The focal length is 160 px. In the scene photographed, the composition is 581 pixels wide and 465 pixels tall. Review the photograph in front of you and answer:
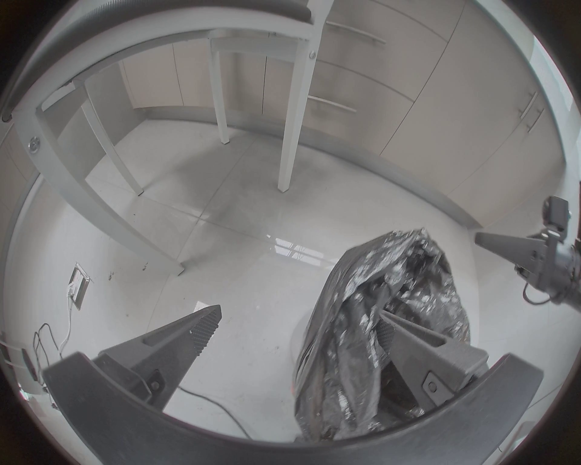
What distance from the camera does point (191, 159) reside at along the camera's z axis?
1.590 feet

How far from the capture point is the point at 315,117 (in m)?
0.445

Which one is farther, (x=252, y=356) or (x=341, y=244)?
(x=341, y=244)

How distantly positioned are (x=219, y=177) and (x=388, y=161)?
637 mm

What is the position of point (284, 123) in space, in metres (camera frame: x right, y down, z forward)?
(-0.021, -0.426, 0.542)

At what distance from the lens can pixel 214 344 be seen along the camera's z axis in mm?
273

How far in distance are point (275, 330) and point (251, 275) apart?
13.6 centimetres

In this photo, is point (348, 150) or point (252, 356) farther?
point (348, 150)

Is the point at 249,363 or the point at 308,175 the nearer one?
the point at 249,363

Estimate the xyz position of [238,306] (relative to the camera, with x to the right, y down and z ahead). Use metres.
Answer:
(-0.116, 0.166, 0.320)

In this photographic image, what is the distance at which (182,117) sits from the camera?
1.891 feet

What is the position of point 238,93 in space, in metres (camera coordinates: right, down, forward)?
(-0.179, -0.482, 0.417)

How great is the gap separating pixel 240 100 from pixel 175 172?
34.5 centimetres

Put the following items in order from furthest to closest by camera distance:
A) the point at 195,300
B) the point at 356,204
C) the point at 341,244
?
the point at 356,204 > the point at 341,244 > the point at 195,300

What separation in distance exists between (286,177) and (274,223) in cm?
13.3

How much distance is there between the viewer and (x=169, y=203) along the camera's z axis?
0.398 m

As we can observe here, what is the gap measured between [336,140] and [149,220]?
0.698 metres

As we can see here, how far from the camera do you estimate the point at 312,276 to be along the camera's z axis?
37.9cm

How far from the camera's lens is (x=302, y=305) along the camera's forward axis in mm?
344

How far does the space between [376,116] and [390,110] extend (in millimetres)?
49

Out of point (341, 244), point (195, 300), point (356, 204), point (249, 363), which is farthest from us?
point (356, 204)

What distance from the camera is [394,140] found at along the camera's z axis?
0.419 metres

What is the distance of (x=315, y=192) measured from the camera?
0.500 metres
